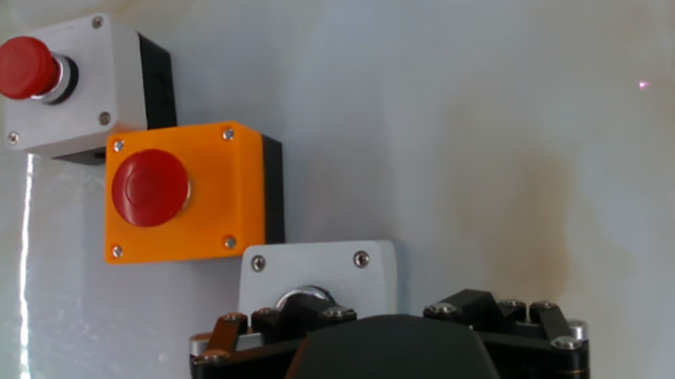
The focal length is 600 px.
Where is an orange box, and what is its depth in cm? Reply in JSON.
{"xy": [194, 174], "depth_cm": 32.5}
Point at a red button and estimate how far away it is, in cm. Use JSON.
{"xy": [150, 180], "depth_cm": 30.8}
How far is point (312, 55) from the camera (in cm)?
39.6
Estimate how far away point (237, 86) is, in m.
0.40
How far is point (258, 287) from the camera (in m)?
0.30
